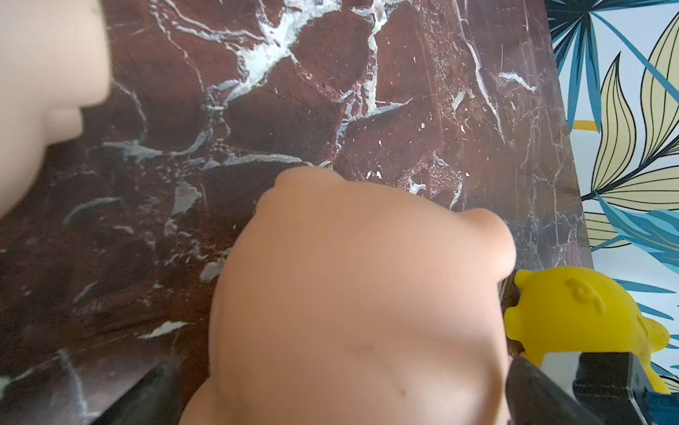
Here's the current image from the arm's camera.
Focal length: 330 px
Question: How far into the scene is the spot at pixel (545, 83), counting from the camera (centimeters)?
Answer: 48.8 cm

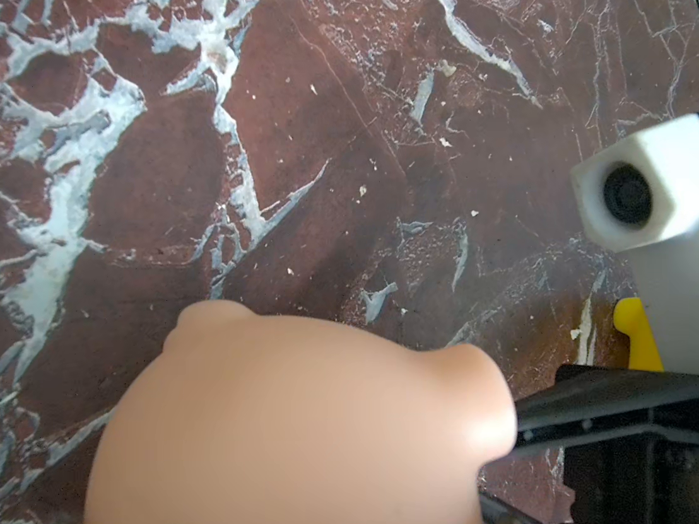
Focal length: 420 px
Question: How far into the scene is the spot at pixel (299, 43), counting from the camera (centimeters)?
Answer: 21.1 cm

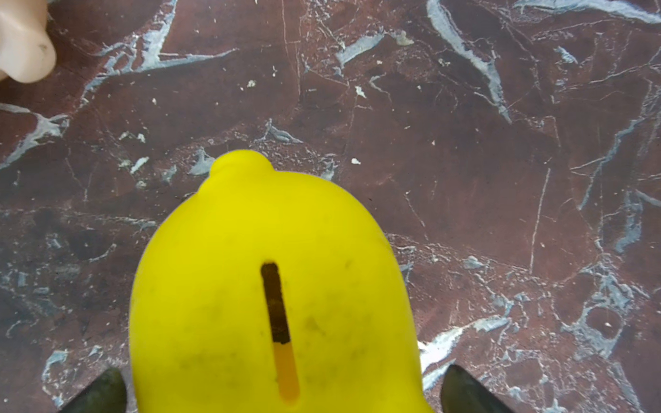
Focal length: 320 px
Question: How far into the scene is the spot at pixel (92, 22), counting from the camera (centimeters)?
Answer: 16.7 cm

